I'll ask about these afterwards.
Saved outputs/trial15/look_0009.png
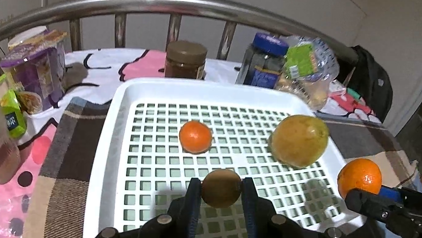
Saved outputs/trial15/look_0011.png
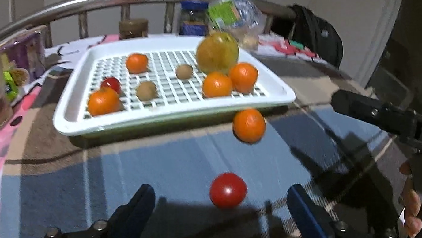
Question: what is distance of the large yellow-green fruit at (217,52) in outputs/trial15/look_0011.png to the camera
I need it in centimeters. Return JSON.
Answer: {"answer_cm": 26.5}

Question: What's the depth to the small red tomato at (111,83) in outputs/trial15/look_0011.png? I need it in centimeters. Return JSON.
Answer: {"answer_cm": 19.8}

